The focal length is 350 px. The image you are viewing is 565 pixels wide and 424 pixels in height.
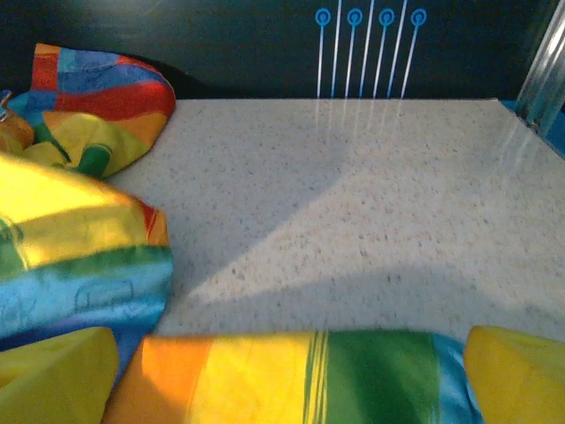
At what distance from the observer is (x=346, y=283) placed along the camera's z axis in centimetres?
22.0

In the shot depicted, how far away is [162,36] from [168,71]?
0.040 m

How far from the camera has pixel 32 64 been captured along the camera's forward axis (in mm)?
440

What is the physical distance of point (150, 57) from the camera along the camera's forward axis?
1.418 feet

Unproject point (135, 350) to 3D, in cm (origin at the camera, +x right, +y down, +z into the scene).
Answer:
(-7.5, 7.1, 17.7)

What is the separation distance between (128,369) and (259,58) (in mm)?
376

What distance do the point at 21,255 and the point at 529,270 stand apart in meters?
0.294

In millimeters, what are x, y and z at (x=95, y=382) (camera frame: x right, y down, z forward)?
(-46, 42, 85)

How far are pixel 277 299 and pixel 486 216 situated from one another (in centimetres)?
17.7

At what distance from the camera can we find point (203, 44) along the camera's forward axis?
0.422 metres

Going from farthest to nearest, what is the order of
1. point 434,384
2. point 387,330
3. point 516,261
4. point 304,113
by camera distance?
point 304,113
point 516,261
point 387,330
point 434,384

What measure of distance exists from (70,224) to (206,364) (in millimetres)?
102

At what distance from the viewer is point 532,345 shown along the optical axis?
7.6 centimetres

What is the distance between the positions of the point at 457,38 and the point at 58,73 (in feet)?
1.537

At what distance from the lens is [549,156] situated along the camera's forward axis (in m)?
0.333

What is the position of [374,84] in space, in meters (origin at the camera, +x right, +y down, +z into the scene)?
(0.118, -0.164, 0.449)

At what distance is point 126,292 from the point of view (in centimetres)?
17.6

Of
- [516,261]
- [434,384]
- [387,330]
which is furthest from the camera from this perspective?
[516,261]

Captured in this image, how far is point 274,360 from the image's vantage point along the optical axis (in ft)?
0.563

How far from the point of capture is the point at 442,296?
0.695ft

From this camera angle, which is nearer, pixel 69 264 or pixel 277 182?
pixel 69 264

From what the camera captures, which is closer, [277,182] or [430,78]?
[277,182]

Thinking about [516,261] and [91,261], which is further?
[516,261]
